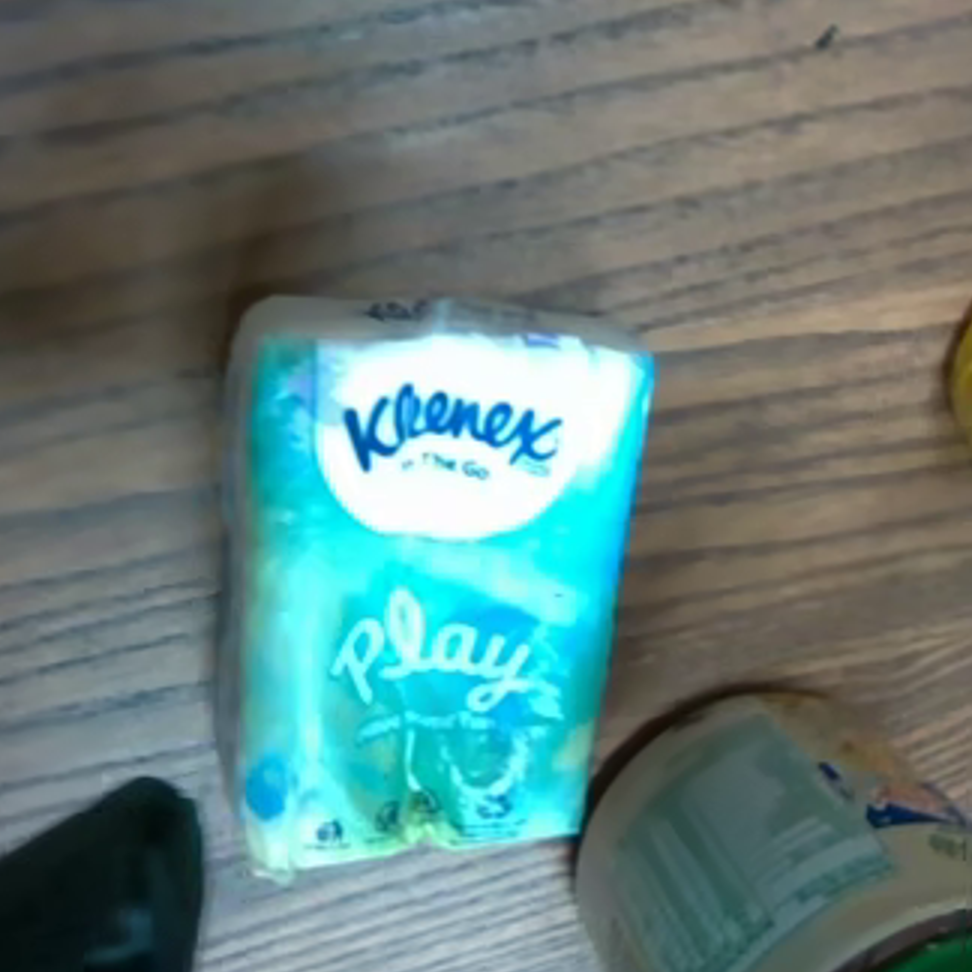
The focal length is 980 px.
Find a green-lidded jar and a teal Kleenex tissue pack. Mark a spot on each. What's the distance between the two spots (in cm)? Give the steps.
Green-lidded jar: at (778, 886), depth ≈ 13.7 cm
Teal Kleenex tissue pack: at (436, 580), depth ≈ 12.0 cm
Difference in the image plane ≈ 6.4 cm
Depth difference = 13.7 - 12.0 = 1.7 cm
Distance = √(difference in the image plane² + depth difference²) = √(6.4² + 1.7²) = 6.6 cm
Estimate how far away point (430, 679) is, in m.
0.124
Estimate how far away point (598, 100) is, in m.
0.135
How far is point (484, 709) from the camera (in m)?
0.128
